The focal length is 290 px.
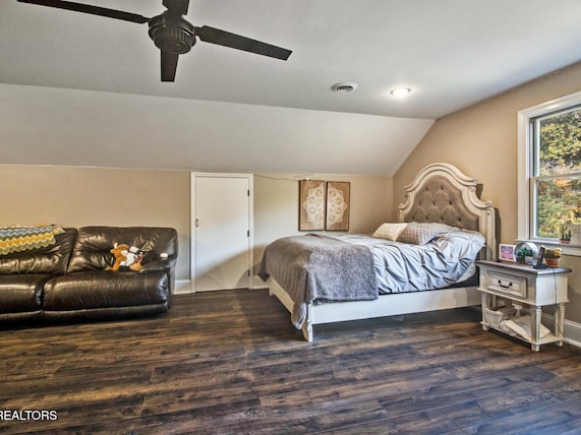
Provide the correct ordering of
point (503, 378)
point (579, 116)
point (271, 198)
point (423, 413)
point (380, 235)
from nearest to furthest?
point (423, 413) < point (503, 378) < point (579, 116) < point (380, 235) < point (271, 198)

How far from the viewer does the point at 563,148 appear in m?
2.71

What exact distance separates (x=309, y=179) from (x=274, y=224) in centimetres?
93

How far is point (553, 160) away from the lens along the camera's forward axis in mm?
2780

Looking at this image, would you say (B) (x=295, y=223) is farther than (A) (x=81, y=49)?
Yes

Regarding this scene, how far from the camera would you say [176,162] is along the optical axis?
13.7 feet

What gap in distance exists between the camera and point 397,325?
9.75 feet

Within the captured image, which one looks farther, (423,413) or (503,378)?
(503,378)

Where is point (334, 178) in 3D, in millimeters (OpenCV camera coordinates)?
(733, -656, 4914)

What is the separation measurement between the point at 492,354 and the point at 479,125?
250cm

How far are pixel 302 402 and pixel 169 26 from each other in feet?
7.39

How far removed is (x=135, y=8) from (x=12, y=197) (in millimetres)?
3516

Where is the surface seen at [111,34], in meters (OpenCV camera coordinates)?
(-1.25, -1.28, 2.05)

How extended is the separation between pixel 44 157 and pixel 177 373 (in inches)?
137

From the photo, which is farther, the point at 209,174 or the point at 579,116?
the point at 209,174

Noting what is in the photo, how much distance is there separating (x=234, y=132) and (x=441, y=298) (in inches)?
123

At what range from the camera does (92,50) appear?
2.25 m

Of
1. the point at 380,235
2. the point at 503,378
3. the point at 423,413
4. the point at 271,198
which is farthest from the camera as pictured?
the point at 271,198

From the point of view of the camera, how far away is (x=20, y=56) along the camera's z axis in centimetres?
234

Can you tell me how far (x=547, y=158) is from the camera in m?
2.82

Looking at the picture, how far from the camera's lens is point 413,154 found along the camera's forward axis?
15.2 ft

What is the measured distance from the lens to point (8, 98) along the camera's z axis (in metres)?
3.01

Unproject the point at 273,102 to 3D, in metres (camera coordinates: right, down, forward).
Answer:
(-0.20, -1.33, 3.38)
